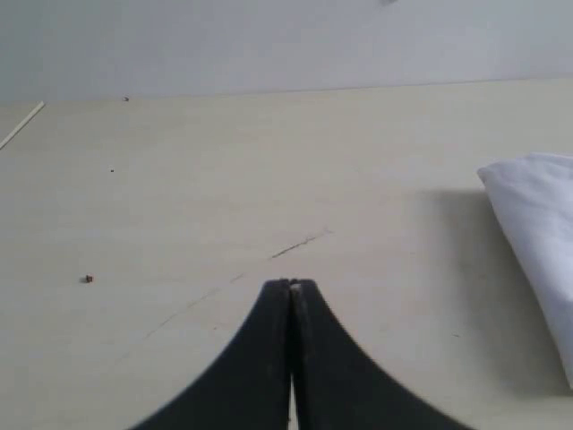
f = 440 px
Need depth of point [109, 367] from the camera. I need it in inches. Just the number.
11.8
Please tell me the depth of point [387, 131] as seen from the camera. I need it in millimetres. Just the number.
553
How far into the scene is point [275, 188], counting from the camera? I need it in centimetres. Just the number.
46.1
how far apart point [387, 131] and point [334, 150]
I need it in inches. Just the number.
3.2
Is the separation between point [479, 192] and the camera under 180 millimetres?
No.
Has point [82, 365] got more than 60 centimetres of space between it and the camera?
No.
